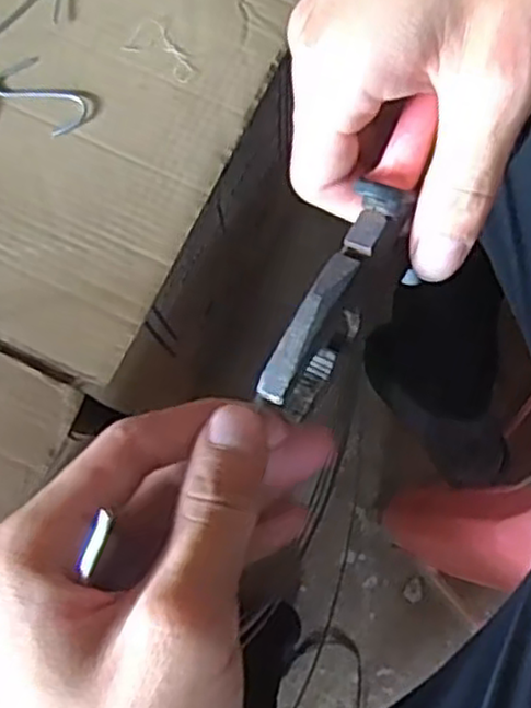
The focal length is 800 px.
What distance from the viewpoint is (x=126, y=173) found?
536 mm

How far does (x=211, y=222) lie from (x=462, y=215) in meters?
0.490

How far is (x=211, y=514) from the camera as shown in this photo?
21.0cm

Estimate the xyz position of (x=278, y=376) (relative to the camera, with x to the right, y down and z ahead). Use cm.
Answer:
(0.4, 0.6, 23.1)

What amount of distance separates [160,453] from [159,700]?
0.219 ft

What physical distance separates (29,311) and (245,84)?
0.211 m

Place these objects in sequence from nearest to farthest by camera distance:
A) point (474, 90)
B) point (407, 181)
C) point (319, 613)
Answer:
point (474, 90), point (407, 181), point (319, 613)

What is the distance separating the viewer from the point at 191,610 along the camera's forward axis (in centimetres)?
19.1

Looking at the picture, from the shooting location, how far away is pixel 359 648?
0.937 meters

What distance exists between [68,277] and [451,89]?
362mm

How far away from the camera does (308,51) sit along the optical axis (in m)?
0.215

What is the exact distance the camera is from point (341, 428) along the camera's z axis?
95.4 centimetres

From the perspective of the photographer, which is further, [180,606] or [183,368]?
[183,368]

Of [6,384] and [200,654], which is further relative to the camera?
[6,384]

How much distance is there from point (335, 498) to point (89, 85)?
577 mm

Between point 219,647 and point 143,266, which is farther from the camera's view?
point 143,266

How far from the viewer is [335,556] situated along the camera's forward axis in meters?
0.950

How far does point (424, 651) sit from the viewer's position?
92.4 cm

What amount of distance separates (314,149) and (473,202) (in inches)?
1.96

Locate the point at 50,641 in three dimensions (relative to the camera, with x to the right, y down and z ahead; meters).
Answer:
(-0.050, 0.067, 0.195)

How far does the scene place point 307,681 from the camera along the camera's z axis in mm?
915

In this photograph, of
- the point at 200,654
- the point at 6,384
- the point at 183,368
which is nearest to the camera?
the point at 200,654

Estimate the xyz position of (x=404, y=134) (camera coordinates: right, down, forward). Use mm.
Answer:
(42, -67, 235)
